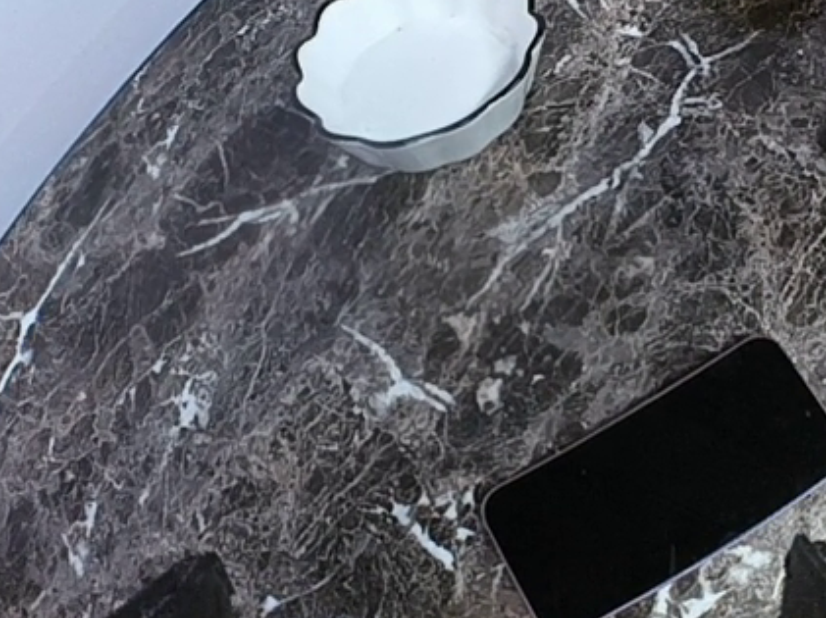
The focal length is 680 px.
Would a person facing the camera see the phone at 628,511 to the right of the marble at 254,346?

no

If the picture were reflected across its vertical centre line, is the phone at 628,511 then to the left or right of the marble at 254,346?

left

